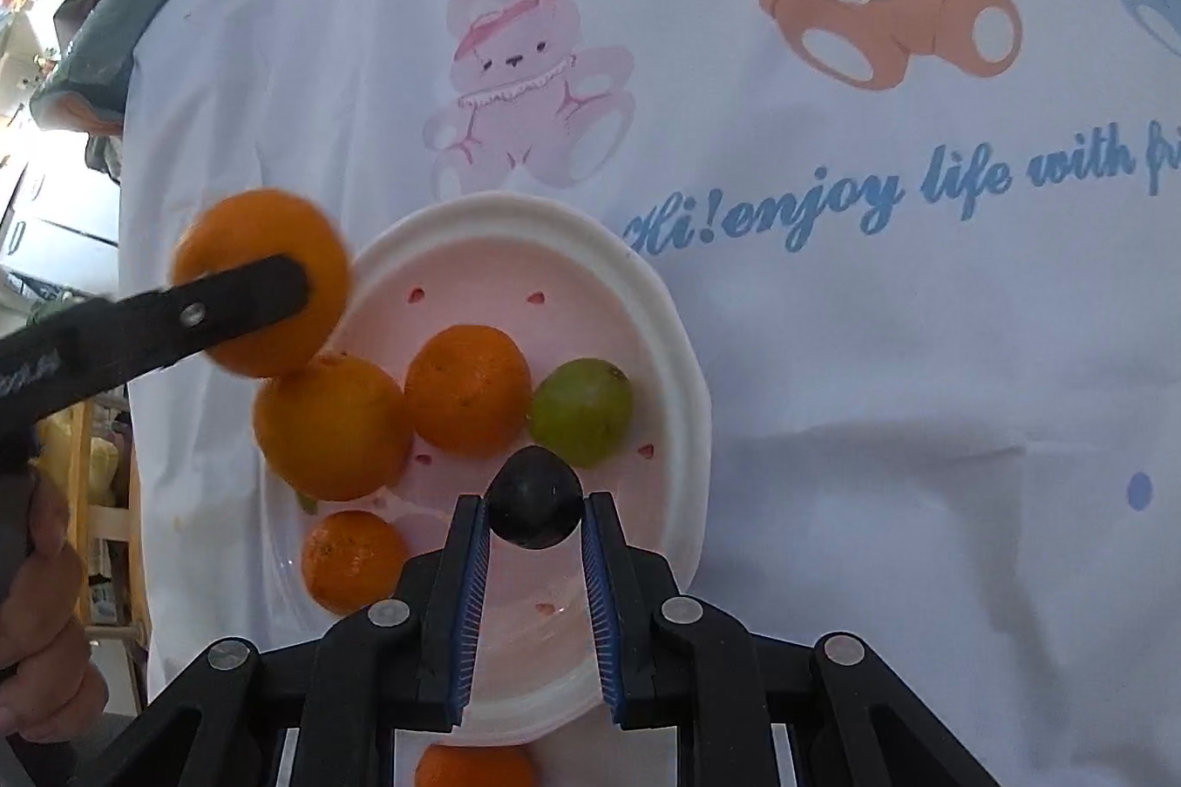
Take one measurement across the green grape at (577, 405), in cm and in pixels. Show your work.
Real size ~ 3.0 cm
Edge pixels: (541, 382), (626, 437)
Apparent size = sqrt((626 - 541)**2 + (437 - 382)**2) = 101 px
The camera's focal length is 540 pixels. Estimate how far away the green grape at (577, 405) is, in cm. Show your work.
Depth = focal length * real size / apparent size = 540 * 3.0 / 101 = 16.0 cm
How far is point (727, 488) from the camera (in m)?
0.142
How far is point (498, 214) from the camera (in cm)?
19.0
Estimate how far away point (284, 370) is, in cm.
16.4
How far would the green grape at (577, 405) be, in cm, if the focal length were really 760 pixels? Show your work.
Depth = focal length * real size / apparent size = 760 * 3.0 / 101 = 22.6 cm
